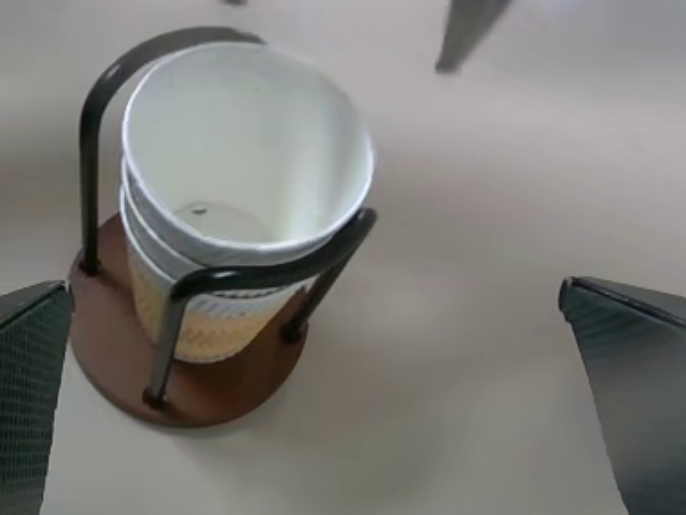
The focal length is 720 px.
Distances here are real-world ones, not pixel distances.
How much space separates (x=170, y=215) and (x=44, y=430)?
4.21 inches

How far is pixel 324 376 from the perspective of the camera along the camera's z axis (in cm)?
31.2

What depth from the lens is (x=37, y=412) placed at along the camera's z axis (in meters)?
0.085

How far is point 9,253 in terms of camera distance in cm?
29.2

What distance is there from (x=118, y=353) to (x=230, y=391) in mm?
49

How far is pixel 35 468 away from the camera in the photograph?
0.275ft

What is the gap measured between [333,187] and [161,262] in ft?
0.192

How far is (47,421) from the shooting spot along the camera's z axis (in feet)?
0.293

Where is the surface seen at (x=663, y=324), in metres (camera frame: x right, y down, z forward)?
(0.035, 0.007, 0.084)

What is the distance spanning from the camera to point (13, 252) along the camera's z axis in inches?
11.53

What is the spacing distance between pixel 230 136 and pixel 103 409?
122 mm

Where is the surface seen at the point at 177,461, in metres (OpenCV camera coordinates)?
(-0.065, 0.080, 0.276)

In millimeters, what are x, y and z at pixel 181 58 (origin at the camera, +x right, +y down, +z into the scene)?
(-49, -60, 209)

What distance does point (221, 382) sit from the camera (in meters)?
0.294

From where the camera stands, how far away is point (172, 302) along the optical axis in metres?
0.199

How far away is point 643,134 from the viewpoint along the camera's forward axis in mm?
449

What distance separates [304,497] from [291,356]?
5.8 centimetres
